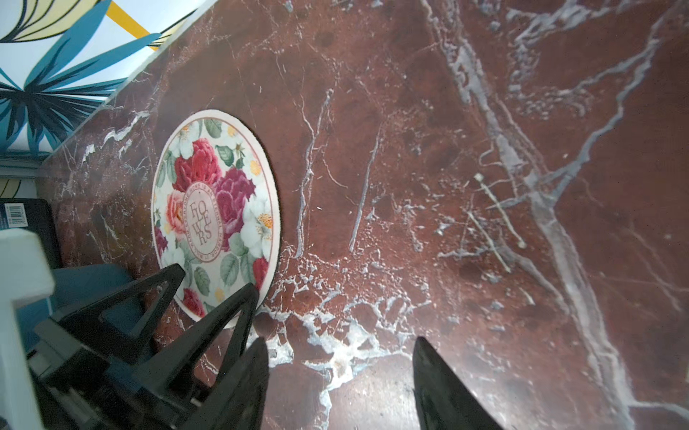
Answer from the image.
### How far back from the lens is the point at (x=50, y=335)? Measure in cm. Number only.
14.8

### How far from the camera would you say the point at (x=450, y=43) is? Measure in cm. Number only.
11.9

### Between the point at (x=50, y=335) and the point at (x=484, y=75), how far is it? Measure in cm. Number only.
28.0

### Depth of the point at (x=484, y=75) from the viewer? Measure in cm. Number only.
11.3

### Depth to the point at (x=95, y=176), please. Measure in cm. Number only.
33.5

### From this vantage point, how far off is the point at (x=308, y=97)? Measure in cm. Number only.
16.0

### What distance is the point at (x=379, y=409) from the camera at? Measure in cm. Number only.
14.5

